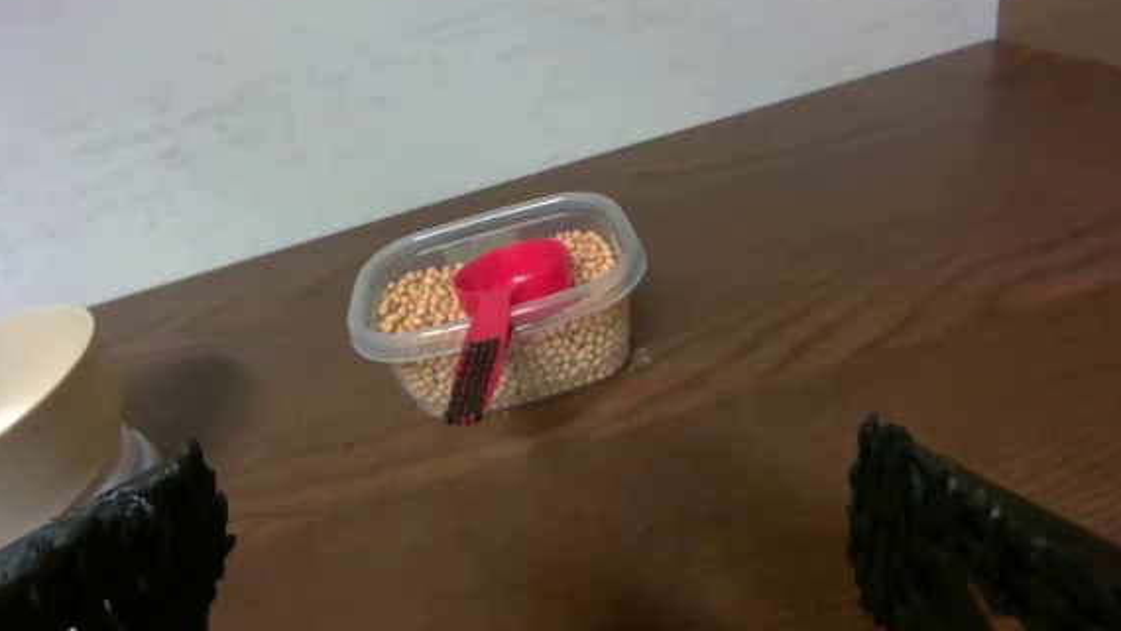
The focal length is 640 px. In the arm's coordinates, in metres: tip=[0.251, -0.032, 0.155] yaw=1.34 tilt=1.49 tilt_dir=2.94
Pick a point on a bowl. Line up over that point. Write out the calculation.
Bowl: pixel (8, 392)
Where the gripper would land: below the image
Gap right in the image ≈ -0.339 m
Gap up in the image ≈ 0.221 m
Image right, in the arm's axes = (cos(yaw), sin(yaw)) = (cos(1.34), sin(1.34)) = (0.229, 0.973)
Image up, in the arm's axes = (-sin(yaw), cos(yaw)) = (-0.973, 0.229)
Move = gap right × image right + gap up × image up = -0.339 × (0.229, 0.973) + 0.221 × (-0.973, 0.229) = (-0.293, -0.279) m
Target = tip + move = (0.251, -0.032) + (-0.293, -0.279) = (-0.042, -0.311) m
Length of the move = √((-0.293)² + (-0.279)²) = 0.405 m
Lined up before the move (within 0.02 m)? 0.405 ≥ 0.02, so no
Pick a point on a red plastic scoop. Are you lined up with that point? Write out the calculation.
Red plastic scoop: pixel (520, 274)
Where the gripper would land: below the image
Gap right in the image ≈ -0.028 m
Gap up in the image ≈ 0.241 m
Image right, in the arm's axes = (cos(yaw), sin(yaw)) = (cos(1.34), sin(1.34)) = (0.229, 0.973)
Image up, in the arm's axes = (-sin(yaw), cos(yaw)) = (-0.973, 0.229)
Move = gap right × image right + gap up × image up = -0.028 × (0.229, 0.973) + 0.241 × (-0.973, 0.229) = (-0.241, 0.028) m
Target = tip + move = (0.251, -0.032) + (-0.241, 0.028) = (0.010, -0.004) m
Length of the move = √((-0.241)² + 0.028²) = 0.243 m
Lined up (within 0.02 m)? 0.243 ≥ 0.02, so no
